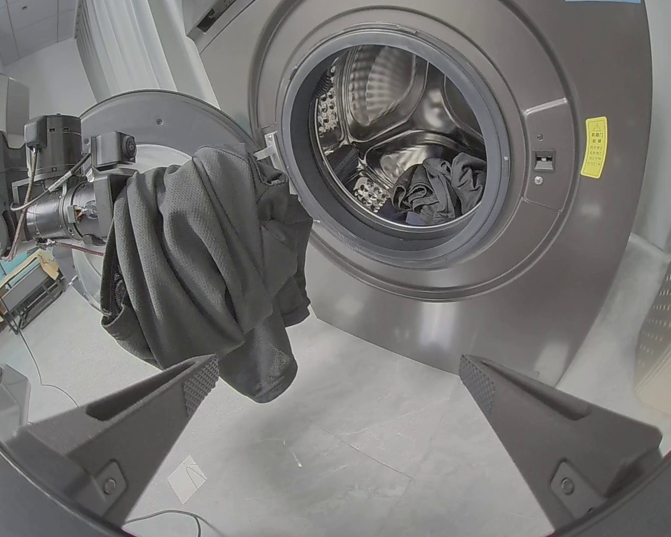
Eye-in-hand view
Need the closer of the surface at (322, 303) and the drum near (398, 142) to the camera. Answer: It looks like the drum near (398, 142) is nearer.
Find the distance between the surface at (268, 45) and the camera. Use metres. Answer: Depth: 0.265 metres.
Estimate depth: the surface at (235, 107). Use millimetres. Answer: 378 millimetres or so.
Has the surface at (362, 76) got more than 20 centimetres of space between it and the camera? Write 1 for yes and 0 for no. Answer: 1
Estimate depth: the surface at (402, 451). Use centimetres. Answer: About 44.2 centimetres.
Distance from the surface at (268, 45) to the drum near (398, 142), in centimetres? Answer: Just about 38.4 centimetres.
